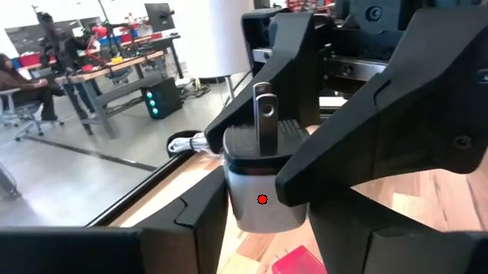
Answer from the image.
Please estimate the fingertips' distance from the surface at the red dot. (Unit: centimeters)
2.8 centimeters
